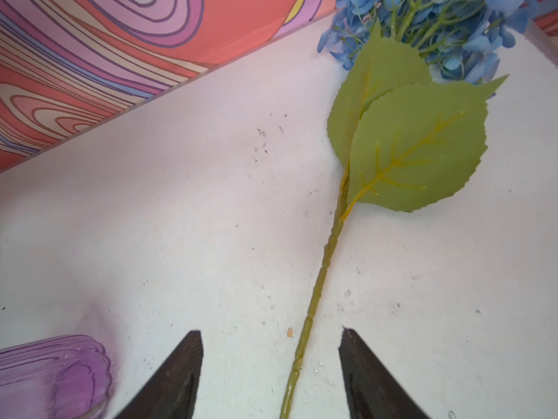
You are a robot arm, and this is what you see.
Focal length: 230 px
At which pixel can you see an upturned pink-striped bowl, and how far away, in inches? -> not in the image
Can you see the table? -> yes
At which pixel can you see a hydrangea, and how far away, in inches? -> x=413, y=145, 8.0 inches
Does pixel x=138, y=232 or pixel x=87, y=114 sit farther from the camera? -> pixel x=87, y=114
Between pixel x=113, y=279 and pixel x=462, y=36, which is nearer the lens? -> pixel x=462, y=36
